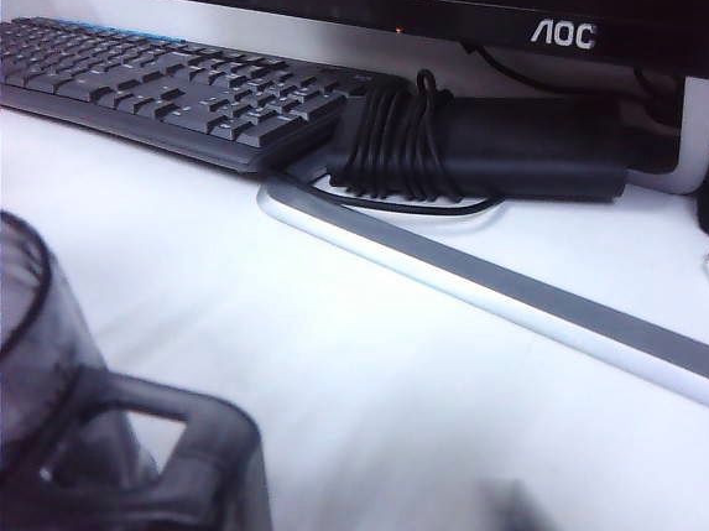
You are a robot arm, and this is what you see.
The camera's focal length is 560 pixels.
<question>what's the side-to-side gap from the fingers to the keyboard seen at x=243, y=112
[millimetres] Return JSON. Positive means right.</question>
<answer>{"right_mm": -88}</answer>
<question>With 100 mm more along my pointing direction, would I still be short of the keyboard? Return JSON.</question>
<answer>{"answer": true}</answer>
